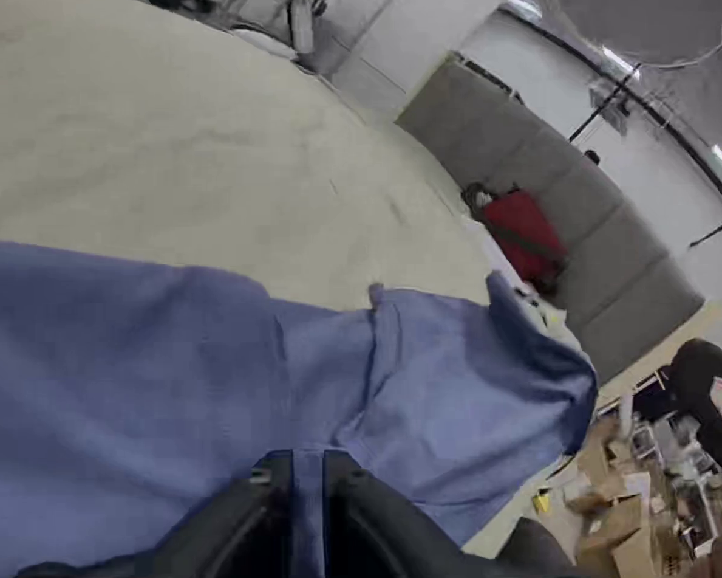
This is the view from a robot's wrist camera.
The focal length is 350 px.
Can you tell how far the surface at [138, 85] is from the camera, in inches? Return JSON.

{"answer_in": 11.0}

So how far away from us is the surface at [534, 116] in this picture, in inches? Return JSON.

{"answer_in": 34.6}

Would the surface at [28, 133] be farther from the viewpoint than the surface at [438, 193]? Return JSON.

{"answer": false}

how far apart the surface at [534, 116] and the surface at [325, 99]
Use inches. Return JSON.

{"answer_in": 24.2}

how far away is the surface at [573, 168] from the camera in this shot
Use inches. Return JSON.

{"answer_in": 31.3}

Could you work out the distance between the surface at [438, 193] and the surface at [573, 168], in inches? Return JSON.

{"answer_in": 16.6}

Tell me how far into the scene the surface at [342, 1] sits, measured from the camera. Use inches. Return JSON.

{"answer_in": 114.4}

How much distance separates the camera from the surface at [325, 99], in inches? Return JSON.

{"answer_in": 30.8}

